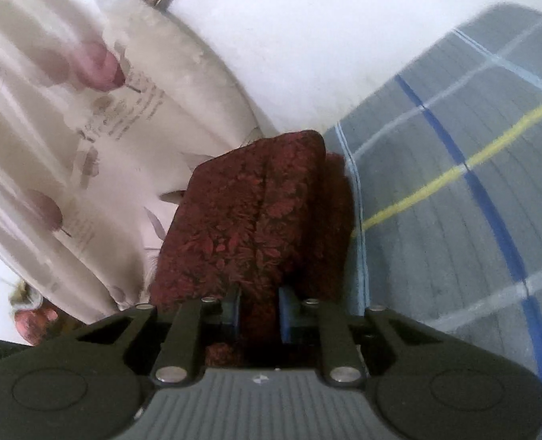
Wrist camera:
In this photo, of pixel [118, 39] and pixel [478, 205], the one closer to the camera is pixel [478, 205].
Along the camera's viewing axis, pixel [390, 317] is 0.080 metres out.
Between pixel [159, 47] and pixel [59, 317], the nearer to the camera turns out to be pixel [159, 47].
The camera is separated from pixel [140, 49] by 0.352 metres.
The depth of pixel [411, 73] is 0.302 metres.
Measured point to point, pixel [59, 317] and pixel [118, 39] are 1.390 metres apart.
